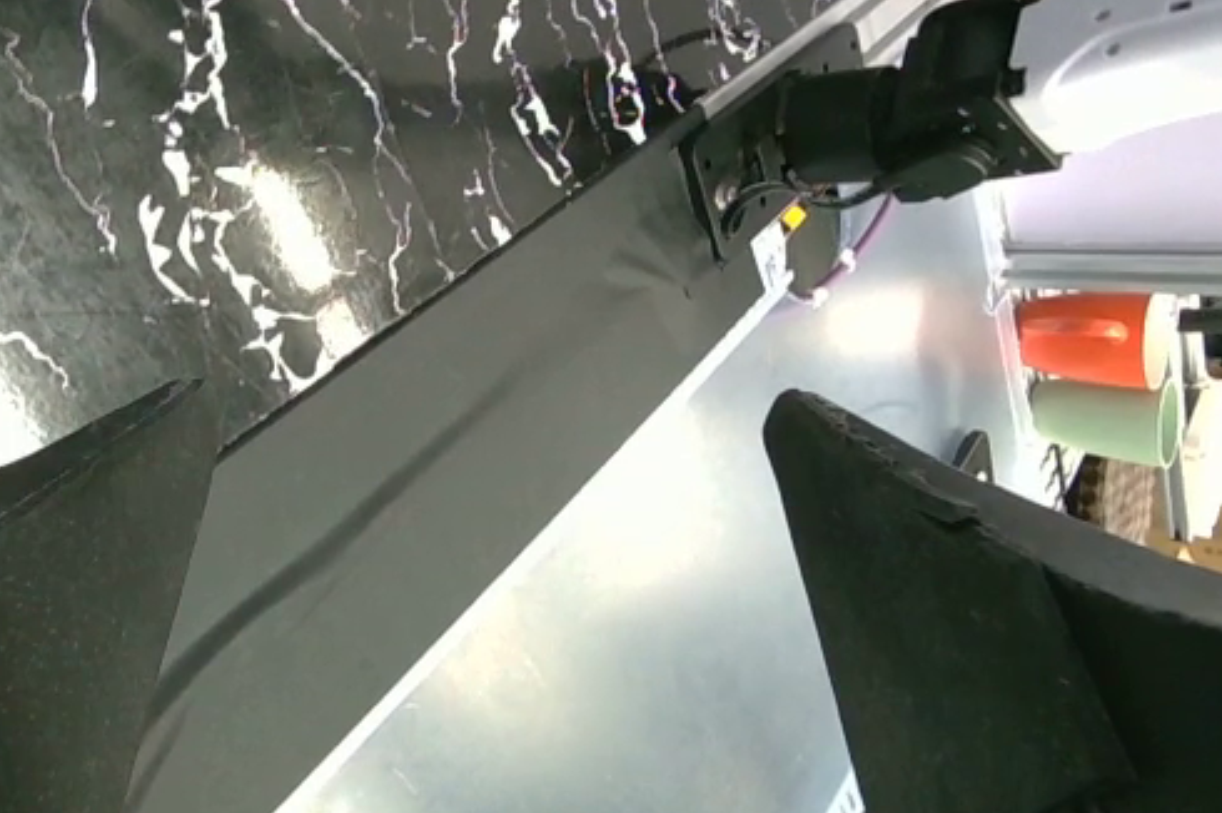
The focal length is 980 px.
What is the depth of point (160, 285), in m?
0.31
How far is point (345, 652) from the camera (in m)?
0.36
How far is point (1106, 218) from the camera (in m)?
0.77
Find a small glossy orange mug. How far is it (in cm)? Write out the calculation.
Position in the image: (1091, 335)
Opposite edges: (1096, 295), (1096, 382)
Apparent span = 382 - 295 = 87 px
Real span ≈ 7.4 cm
Distance from the camera = focal length · real span / apparent span = 980 · 7.4 / 87 = 83.4 cm
